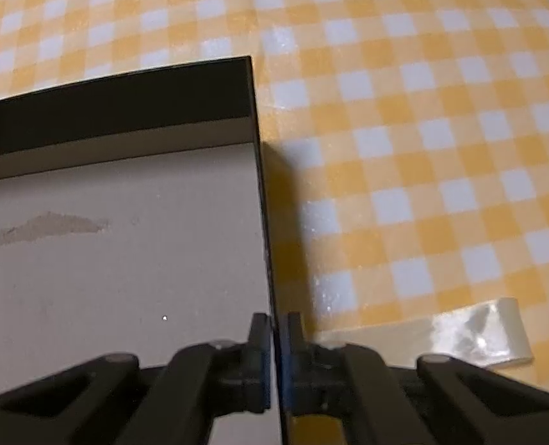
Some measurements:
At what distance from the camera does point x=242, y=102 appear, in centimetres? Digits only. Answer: 23.0
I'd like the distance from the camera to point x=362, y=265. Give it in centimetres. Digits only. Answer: 23.3
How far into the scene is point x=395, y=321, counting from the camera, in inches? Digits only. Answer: 8.7
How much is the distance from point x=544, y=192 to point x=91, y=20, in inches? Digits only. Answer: 12.4
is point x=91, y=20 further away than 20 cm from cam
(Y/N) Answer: Y
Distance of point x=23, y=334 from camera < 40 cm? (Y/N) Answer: Y
